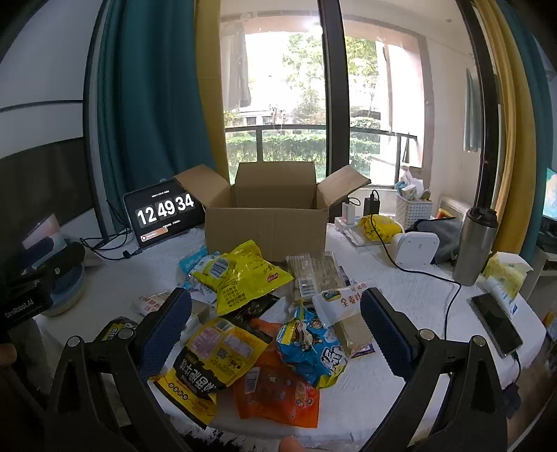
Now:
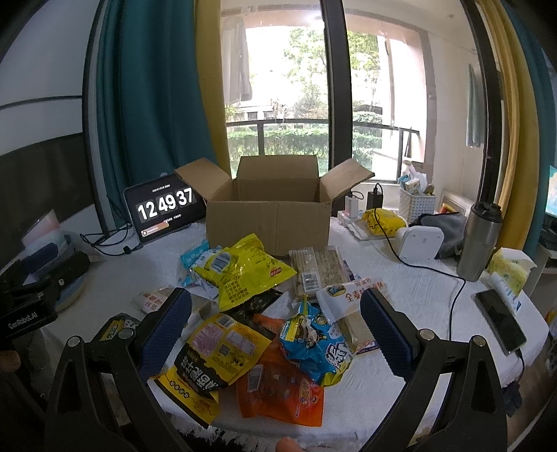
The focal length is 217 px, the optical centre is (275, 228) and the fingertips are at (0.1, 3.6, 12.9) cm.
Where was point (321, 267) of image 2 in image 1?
[317, 273]
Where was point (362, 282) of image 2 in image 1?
[358, 287]
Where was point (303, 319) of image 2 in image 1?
[299, 323]
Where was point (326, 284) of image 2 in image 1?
[322, 290]
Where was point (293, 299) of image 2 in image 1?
[290, 304]
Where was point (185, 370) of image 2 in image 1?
[184, 372]
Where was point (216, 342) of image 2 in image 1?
[214, 345]
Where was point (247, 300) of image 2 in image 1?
[244, 305]
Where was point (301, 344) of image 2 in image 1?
[297, 347]
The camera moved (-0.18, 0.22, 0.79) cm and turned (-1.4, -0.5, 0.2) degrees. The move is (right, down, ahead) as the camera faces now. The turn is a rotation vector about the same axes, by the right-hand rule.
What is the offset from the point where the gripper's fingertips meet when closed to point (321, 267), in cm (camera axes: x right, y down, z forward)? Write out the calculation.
In image 1: (317, 273)
Lens distortion: small
With the camera's turn undone = (317, 273) rotated by (1.4, 0.5, -0.2) degrees = (319, 267)
Shift in x = 319 - 321 = -2 px, too small to triangulate
Depth ~ 35.4 cm
Right of the camera ~ 7.8 cm
Down from the camera ~ 6.5 cm
From the fingertips = (right, down, depth) - fingertips = (7.8, 6.5, 35.4) - (0.1, 3.6, 12.9) = (7.7, 2.9, 22.5) cm
Is that point where the fingertips would close? no
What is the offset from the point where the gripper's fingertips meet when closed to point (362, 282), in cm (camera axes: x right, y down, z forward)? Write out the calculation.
In image 1: (358, 287)
Lens distortion: small
With the camera's turn undone = (358, 287) rotated by (1.4, 0.5, -0.2) degrees = (360, 281)
Shift in x = 360 - 362 = -2 px, too small to triangulate
Depth ~ 28.9 cm
Right of the camera ~ 12.7 cm
Down from the camera ~ 7.8 cm
From the fingertips = (right, down, depth) - fingertips = (12.7, 7.8, 28.9) - (0.1, 3.6, 12.9) = (12.6, 4.2, 16.0) cm
Is that point where the fingertips would close? no
